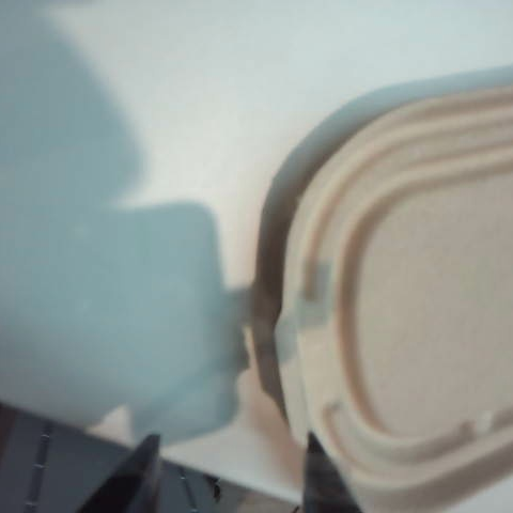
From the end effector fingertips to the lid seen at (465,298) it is 9.3cm.
